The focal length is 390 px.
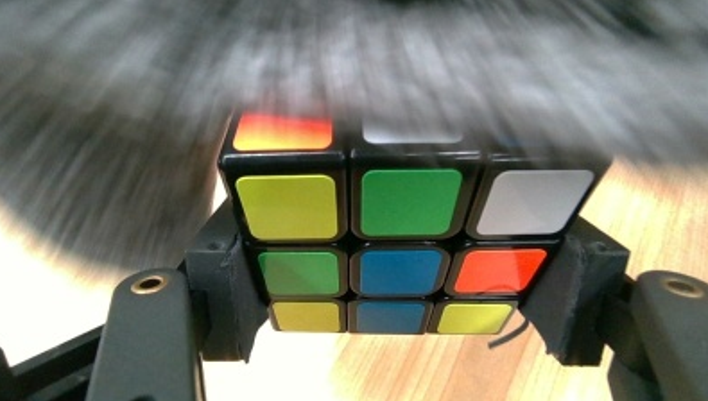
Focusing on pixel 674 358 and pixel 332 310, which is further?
pixel 332 310

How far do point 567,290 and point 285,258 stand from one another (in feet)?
0.188

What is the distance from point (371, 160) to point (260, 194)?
0.069ft

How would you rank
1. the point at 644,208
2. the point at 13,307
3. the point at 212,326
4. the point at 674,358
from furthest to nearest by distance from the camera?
the point at 13,307 → the point at 644,208 → the point at 212,326 → the point at 674,358

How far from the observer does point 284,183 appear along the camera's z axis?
0.225 feet

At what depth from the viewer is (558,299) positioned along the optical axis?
8.1 cm

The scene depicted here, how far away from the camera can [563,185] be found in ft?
0.226

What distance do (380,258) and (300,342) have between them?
10.2cm

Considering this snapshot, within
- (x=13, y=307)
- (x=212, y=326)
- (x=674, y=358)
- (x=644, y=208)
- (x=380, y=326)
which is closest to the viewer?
(x=674, y=358)

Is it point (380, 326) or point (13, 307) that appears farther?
point (13, 307)

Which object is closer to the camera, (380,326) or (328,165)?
(328,165)

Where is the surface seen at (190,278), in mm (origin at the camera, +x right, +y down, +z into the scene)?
(-31, 15, 74)

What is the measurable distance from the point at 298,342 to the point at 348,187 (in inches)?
4.67

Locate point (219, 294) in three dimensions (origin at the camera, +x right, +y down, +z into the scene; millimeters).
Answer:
(-26, 18, 74)

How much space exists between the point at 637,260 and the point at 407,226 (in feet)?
0.437

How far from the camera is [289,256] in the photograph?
0.269ft

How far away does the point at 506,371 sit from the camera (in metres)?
0.143

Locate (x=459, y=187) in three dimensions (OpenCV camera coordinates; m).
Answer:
(0.019, -0.002, 0.069)

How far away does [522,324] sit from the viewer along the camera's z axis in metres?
0.151

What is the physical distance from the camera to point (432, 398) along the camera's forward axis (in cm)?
14.2

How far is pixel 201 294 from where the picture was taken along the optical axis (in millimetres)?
74

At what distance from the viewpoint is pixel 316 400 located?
150 mm

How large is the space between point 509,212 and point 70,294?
237 millimetres
